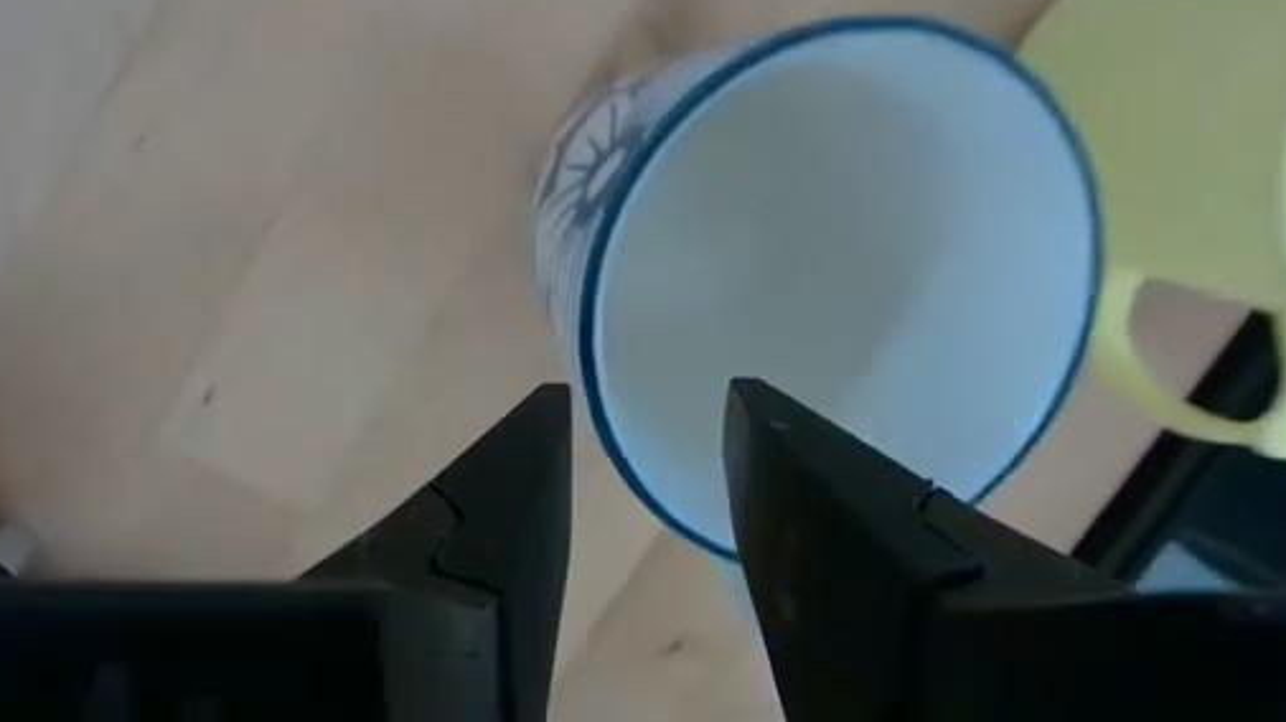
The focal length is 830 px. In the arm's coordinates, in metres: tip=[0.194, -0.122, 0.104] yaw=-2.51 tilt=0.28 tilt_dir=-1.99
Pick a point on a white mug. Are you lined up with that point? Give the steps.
White mug: pixel (717, 174)
Spot straight below the gripper: (604, 387)
Gap right in the picture ≈ 0.061 m
Gap up in the picture ≈ 0.021 m
Picture right, in the arm's axes = (cos(yaw), sin(yaw)) = (cos(-2.51), sin(-2.51)) = (-0.807, -0.590)
Picture up, in the arm's axes = (-sin(yaw), cos(yaw)) = (0.590, -0.807)
Move = gap right × picture right + gap up × picture up = 0.061 × (-0.807, -0.590) + 0.021 × (0.590, -0.807) = (-0.037, -0.053) m
Goal = tip + move = (0.194, -0.122) + (-0.037, -0.053) = (0.157, -0.175) m
Distance to move = √((-0.037)² + (-0.053)²) = 0.065 m
Lined up (within 0.02 m)? 0.065 ≥ 0.02, so no
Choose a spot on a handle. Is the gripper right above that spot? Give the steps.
Handle: pixel (1284, 433)
Spot straight below the gripper: (604, 387)
Gap right in the picture ≈ 0.170 m
Gap up in the picture ≈ -0.035 m
Picture right, in the arm's axes = (cos(yaw), sin(yaw)) = (cos(-2.51), sin(-2.51)) = (-0.807, -0.590)
Picture up, in the arm's axes = (-sin(yaw), cos(yaw)) = (0.590, -0.807)
Move = gap right × picture right + gap up × picture up = 0.170 × (-0.807, -0.590) + (-0.035) × (0.590, -0.807) = (-0.158, -0.072) m
Goal = tip + move = (0.194, -0.122) + (-0.158, -0.072) = (0.036, -0.194) m
Distance to move = √((-0.158)² + (-0.072)²) = 0.174 m
Lined up (within 0.02 m)? 0.174 ≥ 0.02, so no
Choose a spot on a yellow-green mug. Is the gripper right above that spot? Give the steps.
Yellow-green mug: pixel (1193, 52)
Spot straight below the gripper: (604, 387)
Gap right in the picture ≈ 0.137 m
Gap up in the picture ≈ 0.050 m
Picture right, in the arm's axes = (cos(yaw), sin(yaw)) = (cos(-2.51), sin(-2.51)) = (-0.807, -0.590)
Picture up, in the arm's axes = (-sin(yaw), cos(yaw)) = (0.590, -0.807)
Move = gap right × picture right + gap up × picture up = 0.137 × (-0.807, -0.590) + 0.050 × (0.590, -0.807) = (-0.081, -0.121) m
Goal = tip + move = (0.194, -0.122) + (-0.081, -0.121) = (0.113, -0.243) m
Distance to move = √((-0.081)² + (-0.121)²) = 0.146 m
Lined up (within 0.02 m)? 0.146 ≥ 0.02, so no
